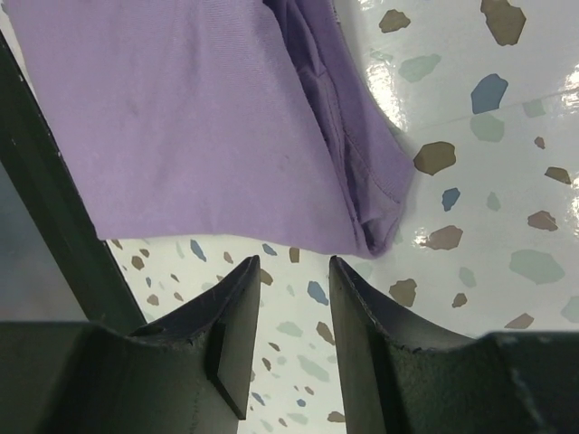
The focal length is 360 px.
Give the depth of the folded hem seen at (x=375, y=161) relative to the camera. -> 16.7 cm
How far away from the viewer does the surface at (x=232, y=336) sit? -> 9.0 cm
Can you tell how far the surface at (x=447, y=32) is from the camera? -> 13.9 cm
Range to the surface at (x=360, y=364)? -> 8.0 cm
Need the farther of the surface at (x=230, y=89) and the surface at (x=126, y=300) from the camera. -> The surface at (x=126, y=300)
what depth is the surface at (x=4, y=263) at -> 49.5 cm
